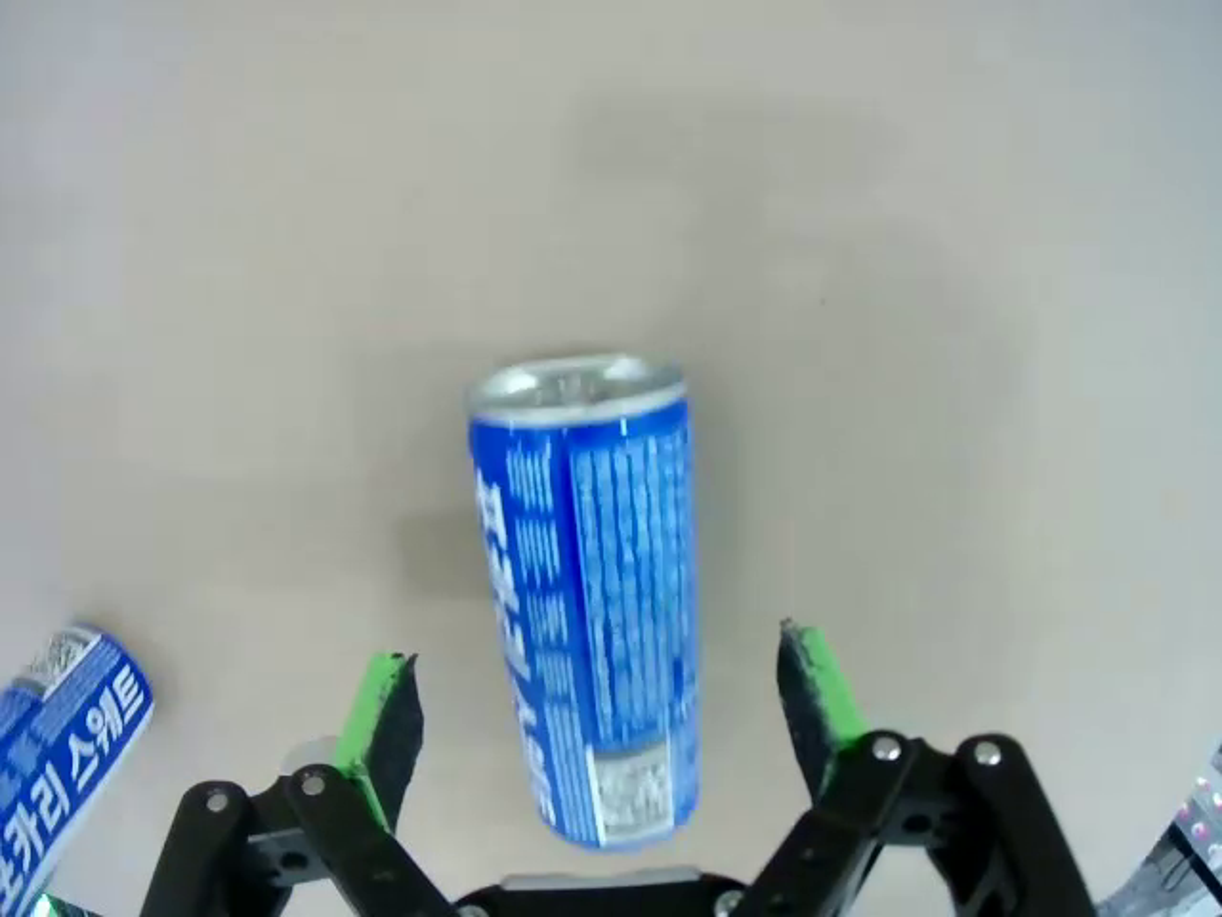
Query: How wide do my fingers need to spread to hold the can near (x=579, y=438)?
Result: 5.0 cm.
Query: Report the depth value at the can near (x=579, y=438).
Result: 14.0 cm.
